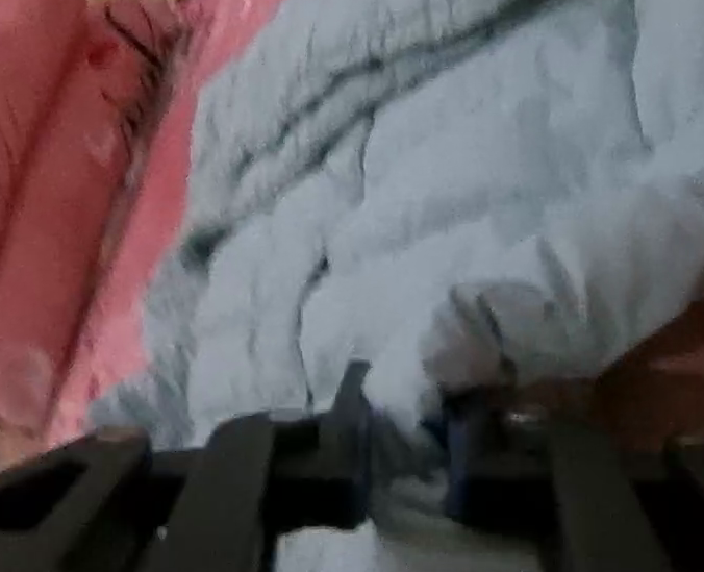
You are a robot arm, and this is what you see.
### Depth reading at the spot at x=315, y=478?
Approx. 3.7 inches.

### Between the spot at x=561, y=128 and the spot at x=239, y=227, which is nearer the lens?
The spot at x=561, y=128.

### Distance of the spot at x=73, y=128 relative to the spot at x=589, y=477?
Approx. 38.6 inches.

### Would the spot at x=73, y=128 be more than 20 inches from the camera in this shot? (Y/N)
Y.

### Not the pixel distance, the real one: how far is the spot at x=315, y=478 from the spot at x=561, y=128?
Approx. 5.8 inches.

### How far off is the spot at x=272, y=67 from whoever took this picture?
Approx. 16.6 inches.

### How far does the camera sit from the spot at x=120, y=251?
Approx. 36.4 inches.

